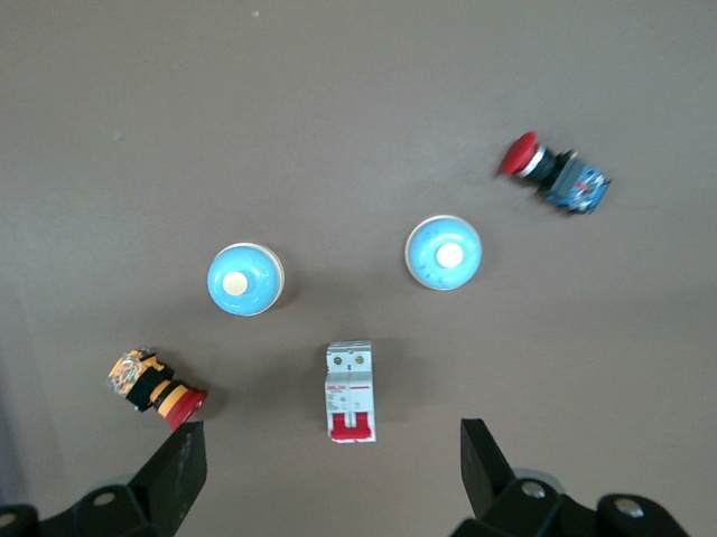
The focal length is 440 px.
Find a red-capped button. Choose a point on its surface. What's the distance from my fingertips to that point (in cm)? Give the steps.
Where the fingertips would meet: at (332, 427), depth ≈ 16.4 cm
Red-capped button: at (523, 148), depth ≈ 34.3 cm
Ahead = object depth − fingertip depth = 34.3 − 16.4 = 17.9 cm
Right of the fingertips ≈ 14.0 cm
Down from the fingertips ≈ -15.7 cm
Distance = √(ahead² + right² + down²) = √(17.9² + 14.0² + (-15.7)²) = 27.6 cm
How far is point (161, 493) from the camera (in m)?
0.12
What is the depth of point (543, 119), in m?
0.37
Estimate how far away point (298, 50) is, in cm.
36.7
